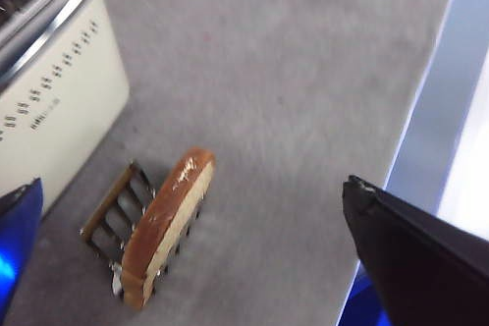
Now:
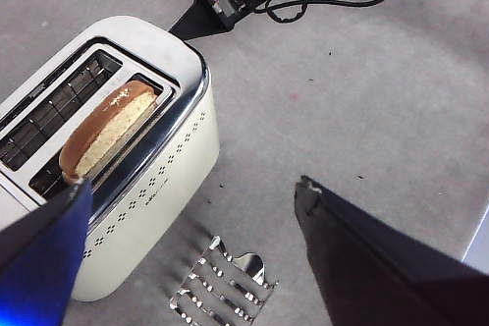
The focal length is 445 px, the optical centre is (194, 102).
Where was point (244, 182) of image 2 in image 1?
[159, 123]
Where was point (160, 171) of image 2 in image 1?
[44, 83]
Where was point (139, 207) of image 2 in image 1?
[23, 129]
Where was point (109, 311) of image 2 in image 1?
hidden
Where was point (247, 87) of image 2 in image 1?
[158, 34]
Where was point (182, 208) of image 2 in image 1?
[89, 153]
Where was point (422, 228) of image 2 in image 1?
[348, 140]
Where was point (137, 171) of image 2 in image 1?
[11, 77]
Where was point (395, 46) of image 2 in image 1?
out of view
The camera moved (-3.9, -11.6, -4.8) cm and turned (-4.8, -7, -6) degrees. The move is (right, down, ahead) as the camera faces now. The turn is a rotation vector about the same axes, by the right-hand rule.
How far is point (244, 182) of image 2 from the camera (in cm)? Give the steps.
In image 1: (159, 123)
Lens distortion: small
Corrected for the turn = (159, 123) rotated by (4.8, 7, 6) degrees = (213, 85)
Disparity in y = 85 − 182 = -97 px
Pixels from centre = 85 − 102 = -17 px
Depth = (focal length × move down − pixels from centre × move ahead) / disparity = (445 × (-11.6) − (-17) × (-4.8)) / (-97) = (-5162 − 81.6) / (-97) = -5243.6 / (-97) = 54.1 cm
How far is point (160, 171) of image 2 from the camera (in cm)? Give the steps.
In image 1: (44, 83)
Lens distortion: small
Corrected for the turn = (44, 83) rotated by (4.8, 7, 6) degrees = (106, 34)
Disparity in y = 34 − 171 = -137 px
Pixels from centre = 34 − 102 = -68 px
Depth = (focal length × move down − pixels from centre × move ahead) / disparity = (445 × (-11.6) − (-68) × (-4.8)) / (-137) = (-5162 − 326.4) / (-137) = -5488.4 / (-137) = 40.1 cm
